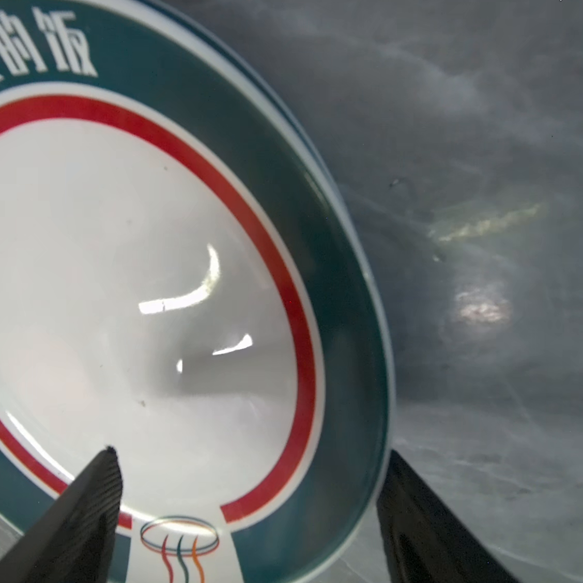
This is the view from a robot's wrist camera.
Relative to the gripper, the banded plate at pixel column 90, row 291 is on the left.
In this camera frame, the fingers aim at the banded plate at pixel column 90, row 291 once they move up.
Lining my fingers up with the teal-banded plate at pixel column 112, row 269 takes a sideways move of 4.2 centimetres left.
